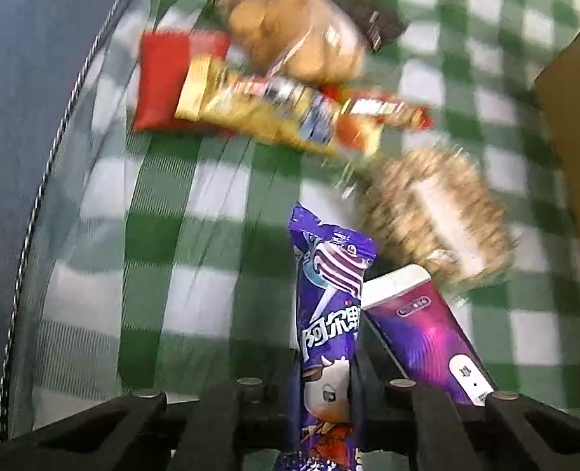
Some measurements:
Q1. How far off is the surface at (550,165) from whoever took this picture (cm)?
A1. About 30.7 cm.

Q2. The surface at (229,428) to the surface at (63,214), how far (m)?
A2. About 0.147 m.

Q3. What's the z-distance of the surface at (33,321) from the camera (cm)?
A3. About 15.8 cm.

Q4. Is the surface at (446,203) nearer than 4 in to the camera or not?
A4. No.

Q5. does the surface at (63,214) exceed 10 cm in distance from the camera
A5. Yes.

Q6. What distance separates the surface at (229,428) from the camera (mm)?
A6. About 79 mm.

